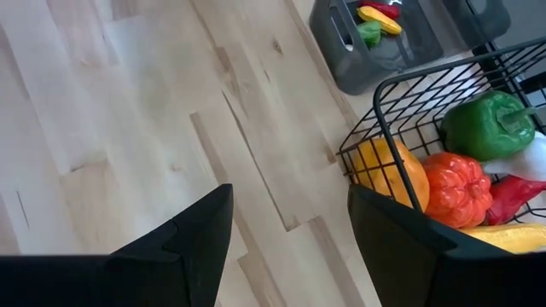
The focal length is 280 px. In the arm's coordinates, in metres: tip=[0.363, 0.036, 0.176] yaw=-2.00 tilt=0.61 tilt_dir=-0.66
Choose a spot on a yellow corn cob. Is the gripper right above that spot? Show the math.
Yellow corn cob: pixel (520, 239)
Going straight down, the gripper lands at: (253, 210)
Gap right in the image ≈ 0.272 m
Gap up in the image ≈ -0.030 m
Image right, in the arm's axes = (cos(yaw), sin(yaw)) = (cos(-2.00), sin(-2.00)) = (-0.416, -0.909)
Image up, in the arm's axes = (-sin(yaw), cos(yaw)) = (0.909, -0.416)
Move = gap right × image right + gap up × image up = 0.272 × (-0.416, -0.909) + (-0.030) × (0.909, -0.416) = (-0.140, -0.235) m
Goal = tip + move = (0.363, 0.036) + (-0.140, -0.235) = (0.223, -0.199) m
Length of the move = √((-0.140)² + (-0.235)²) = 0.274 m
Lined up (within 0.02 m)? 0.274 ≥ 0.02, so no
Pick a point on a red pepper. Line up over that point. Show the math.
Red pepper: pixel (514, 191)
Going straight down, the gripper lands at: (253, 210)
Gap right in the image ≈ 0.300 m
Gap up in the image ≈ 0.021 m
Image right, in the arm's axes = (cos(yaw), sin(yaw)) = (cos(-2.00), sin(-2.00)) = (-0.416, -0.909)
Image up, in the arm's axes = (-sin(yaw), cos(yaw)) = (0.909, -0.416)
Move = gap right × image right + gap up × image up = 0.300 × (-0.416, -0.909) + 0.021 × (0.909, -0.416) = (-0.106, -0.281) m
Goal = tip + move = (0.363, 0.036) + (-0.106, -0.281) = (0.257, -0.245) m
Length of the move = √((-0.106)² + (-0.281)²) = 0.300 m
Lined up to begin with (within 0.02 m)? 0.300 ≥ 0.02, so no
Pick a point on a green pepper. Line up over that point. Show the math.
Green pepper: pixel (488, 127)
Going straight down, the gripper lands at: (253, 210)
Gap right in the image ≈ 0.237 m
Gap up in the image ≈ 0.083 m
Image right, in the arm's axes = (cos(yaw), sin(yaw)) = (cos(-2.00), sin(-2.00)) = (-0.416, -0.909)
Image up, in the arm's axes = (-sin(yaw), cos(yaw)) = (0.909, -0.416)
Move = gap right × image right + gap up × image up = 0.237 × (-0.416, -0.909) + 0.083 × (0.909, -0.416) = (-0.023, -0.250) m
Goal = tip + move = (0.363, 0.036) + (-0.023, -0.250) = (0.340, -0.214) m
Length of the move = √((-0.023)² + (-0.250)²) = 0.251 m
Lined up to begin with (within 0.02 m)? 0.251 ≥ 0.02, so no
